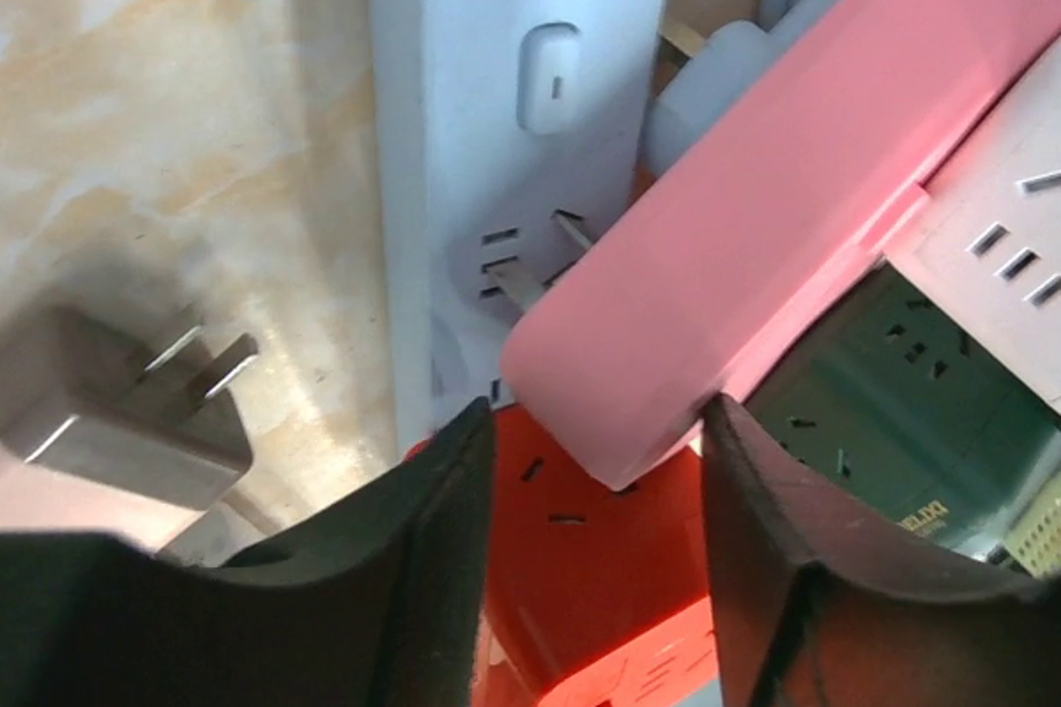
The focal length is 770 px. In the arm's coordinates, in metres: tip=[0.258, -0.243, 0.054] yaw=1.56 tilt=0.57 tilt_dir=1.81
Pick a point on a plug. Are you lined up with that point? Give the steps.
Plug: pixel (82, 437)
Where the gripper would land: (598, 412)
Gap right in the picture ≈ -0.080 m
Gap up in the picture ≈ 0.020 m (measured in the arm's xy plane; from this camera angle, the point appears below the landing spot)
Picture right, in the arm's axes = (cos(yaw), sin(yaw)) = (cos(1.56), sin(1.56)) = (0.011, 1.000)
Picture up, in the arm's axes = (-sin(yaw), cos(yaw)) = (-1.000, 0.011)
Move = gap right · picture right + gap up · picture up = -0.080 · (0.011, 1.000) + 0.020 · (-1.000, 0.011) = (-0.021, -0.080) m
Target = tip + move = (0.258, -0.243) + (-0.021, -0.080) = (0.237, -0.323) m
Distance to move = √((-0.021)² + (-0.080)²) = 0.083 m
Lined up (within 0.02 m)? 0.083 ≥ 0.02, so no
